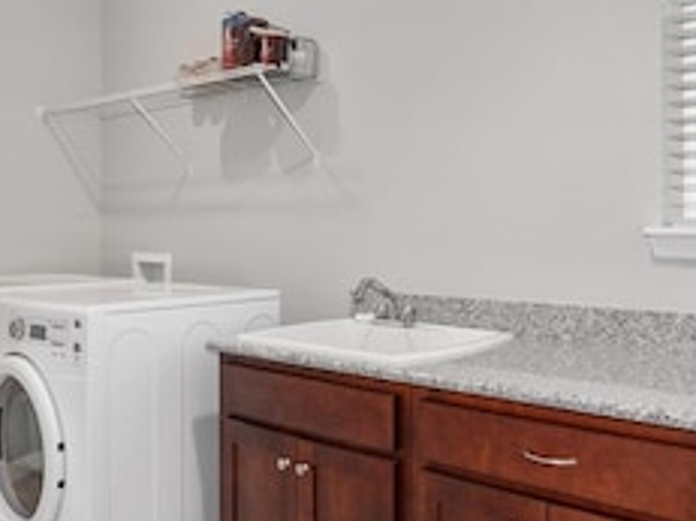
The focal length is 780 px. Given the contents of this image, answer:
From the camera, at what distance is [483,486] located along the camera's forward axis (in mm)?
1592

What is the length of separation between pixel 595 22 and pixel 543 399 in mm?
1068

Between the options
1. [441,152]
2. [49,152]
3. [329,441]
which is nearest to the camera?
[329,441]

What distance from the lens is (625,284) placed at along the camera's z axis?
1974mm

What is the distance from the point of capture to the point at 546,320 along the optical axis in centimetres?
212

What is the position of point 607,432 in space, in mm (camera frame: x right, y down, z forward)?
(469, 307, 1408)

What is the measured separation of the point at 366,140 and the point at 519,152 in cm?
58

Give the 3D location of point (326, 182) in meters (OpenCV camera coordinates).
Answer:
(-0.07, -0.27, 2.69)

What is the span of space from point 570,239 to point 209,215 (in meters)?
1.57

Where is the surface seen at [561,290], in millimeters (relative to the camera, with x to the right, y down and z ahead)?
(580, 77, 2098)

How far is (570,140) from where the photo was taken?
2.07 m

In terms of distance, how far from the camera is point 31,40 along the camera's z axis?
3436mm

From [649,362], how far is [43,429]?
1.57 meters

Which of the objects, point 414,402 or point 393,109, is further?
point 393,109

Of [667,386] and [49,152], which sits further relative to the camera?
[49,152]

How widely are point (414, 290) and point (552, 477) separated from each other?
102cm

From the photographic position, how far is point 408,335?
2.31m

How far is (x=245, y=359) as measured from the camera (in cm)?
209

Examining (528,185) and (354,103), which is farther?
(354,103)

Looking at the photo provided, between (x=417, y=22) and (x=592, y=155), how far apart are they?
0.74 metres

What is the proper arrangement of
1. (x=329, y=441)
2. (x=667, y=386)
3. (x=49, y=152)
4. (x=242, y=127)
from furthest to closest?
(x=49, y=152)
(x=242, y=127)
(x=329, y=441)
(x=667, y=386)

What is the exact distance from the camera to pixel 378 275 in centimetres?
254

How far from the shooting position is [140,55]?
3.46 meters
